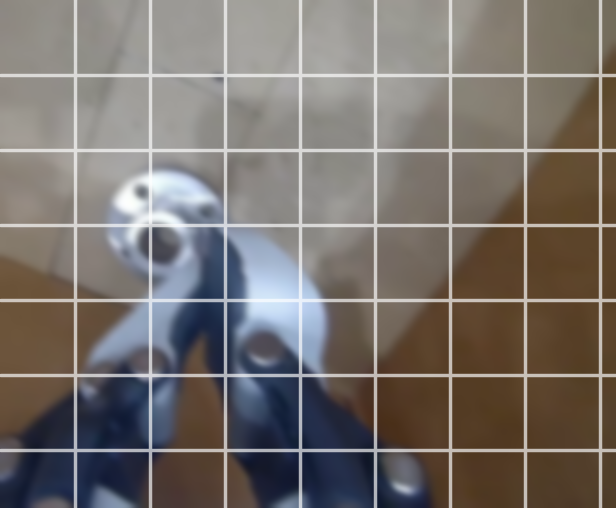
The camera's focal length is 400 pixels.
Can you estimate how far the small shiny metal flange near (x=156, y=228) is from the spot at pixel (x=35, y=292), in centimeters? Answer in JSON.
{"value_cm": 6.5}
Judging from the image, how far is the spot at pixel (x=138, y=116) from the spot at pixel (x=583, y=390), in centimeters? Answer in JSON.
{"value_cm": 18.2}
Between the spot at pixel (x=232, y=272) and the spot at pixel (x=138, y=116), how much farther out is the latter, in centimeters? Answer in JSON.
{"value_cm": 4.8}
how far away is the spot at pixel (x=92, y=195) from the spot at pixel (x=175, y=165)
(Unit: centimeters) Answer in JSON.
{"value_cm": 4.2}
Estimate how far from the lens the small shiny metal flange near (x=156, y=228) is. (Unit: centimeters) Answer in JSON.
{"value_cm": 17.5}
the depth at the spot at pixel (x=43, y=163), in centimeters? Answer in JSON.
{"value_cm": 15.8}
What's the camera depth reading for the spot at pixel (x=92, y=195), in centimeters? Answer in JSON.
{"value_cm": 16.7}
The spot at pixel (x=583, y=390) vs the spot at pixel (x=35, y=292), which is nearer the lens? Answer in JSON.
{"value": "spot at pixel (x=583, y=390)"}
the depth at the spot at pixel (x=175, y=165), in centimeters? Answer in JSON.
{"value_cm": 16.9}
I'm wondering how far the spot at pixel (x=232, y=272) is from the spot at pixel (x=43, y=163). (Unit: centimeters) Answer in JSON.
{"value_cm": 11.7}
